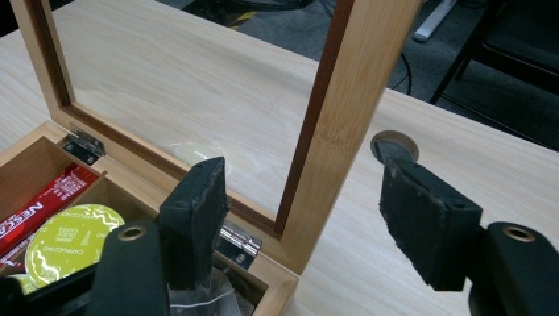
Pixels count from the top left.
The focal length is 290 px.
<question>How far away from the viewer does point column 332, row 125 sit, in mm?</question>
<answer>109mm</answer>
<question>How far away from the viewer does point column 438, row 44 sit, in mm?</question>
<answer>1428mm</answer>
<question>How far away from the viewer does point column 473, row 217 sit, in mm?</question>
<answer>67mm</answer>
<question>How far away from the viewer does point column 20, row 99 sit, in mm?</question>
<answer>342mm</answer>
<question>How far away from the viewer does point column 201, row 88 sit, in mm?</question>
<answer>351mm</answer>
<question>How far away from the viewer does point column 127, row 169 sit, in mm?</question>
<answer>201mm</answer>
